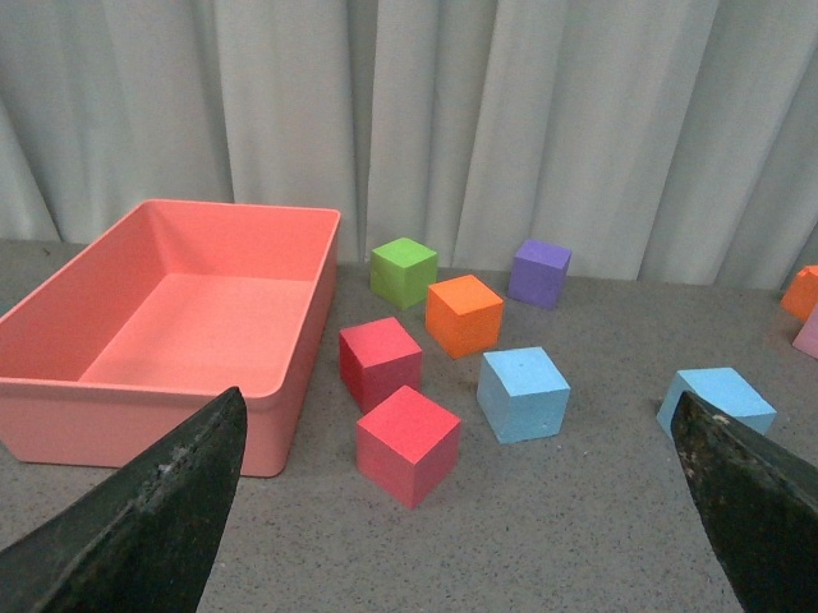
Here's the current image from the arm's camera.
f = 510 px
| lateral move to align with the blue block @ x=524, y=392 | 89 millimetres right |
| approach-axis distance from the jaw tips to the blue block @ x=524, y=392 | 263 millimetres |
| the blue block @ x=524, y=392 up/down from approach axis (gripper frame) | 207 millimetres down |
